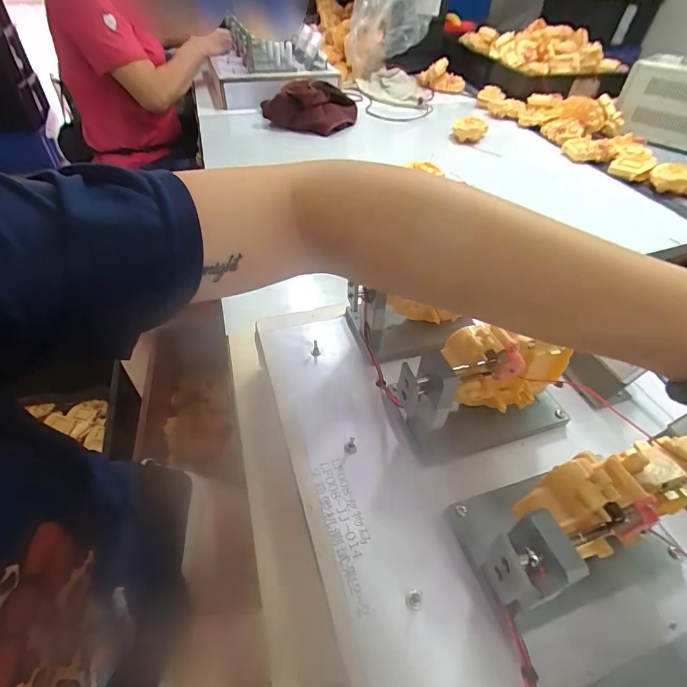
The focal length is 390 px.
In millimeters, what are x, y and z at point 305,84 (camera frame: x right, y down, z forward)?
(-83, -568, 859)

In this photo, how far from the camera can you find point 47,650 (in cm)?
21.2

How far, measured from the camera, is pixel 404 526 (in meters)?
0.243

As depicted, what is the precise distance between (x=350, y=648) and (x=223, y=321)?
0.342m

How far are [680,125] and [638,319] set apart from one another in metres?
1.053

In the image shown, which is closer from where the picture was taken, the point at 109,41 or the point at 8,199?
the point at 8,199

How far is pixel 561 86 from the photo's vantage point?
41.43 inches

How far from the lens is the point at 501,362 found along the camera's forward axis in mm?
240

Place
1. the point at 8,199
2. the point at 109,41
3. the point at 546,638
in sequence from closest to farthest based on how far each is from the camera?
the point at 8,199 → the point at 546,638 → the point at 109,41

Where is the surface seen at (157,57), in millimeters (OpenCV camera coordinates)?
(-498, -767, 1048)

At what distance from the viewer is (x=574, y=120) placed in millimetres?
895

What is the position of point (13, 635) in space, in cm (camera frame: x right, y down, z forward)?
(-16.3, 14.4, 19.3)

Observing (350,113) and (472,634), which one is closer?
(472,634)

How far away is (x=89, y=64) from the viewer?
34.50 inches

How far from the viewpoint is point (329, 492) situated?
0.256 meters

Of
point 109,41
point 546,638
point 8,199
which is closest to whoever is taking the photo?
point 8,199

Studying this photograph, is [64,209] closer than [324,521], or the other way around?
[64,209]

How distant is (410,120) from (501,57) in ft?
1.087

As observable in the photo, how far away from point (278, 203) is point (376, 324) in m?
0.121

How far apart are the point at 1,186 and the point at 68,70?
3.787ft

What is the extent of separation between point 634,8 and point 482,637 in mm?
2812

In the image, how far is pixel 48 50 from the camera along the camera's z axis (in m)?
2.043

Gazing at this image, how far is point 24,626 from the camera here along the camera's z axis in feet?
0.649
